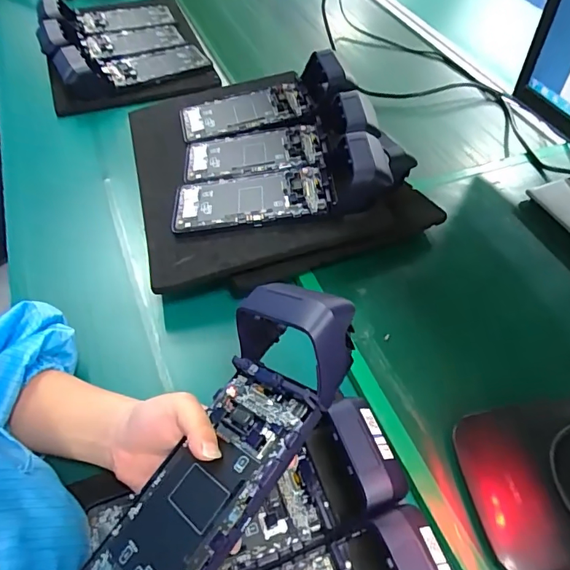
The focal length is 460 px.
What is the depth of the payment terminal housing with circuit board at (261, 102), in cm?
57.3
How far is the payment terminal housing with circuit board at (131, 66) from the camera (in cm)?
67.0
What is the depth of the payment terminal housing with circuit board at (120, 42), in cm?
70.0
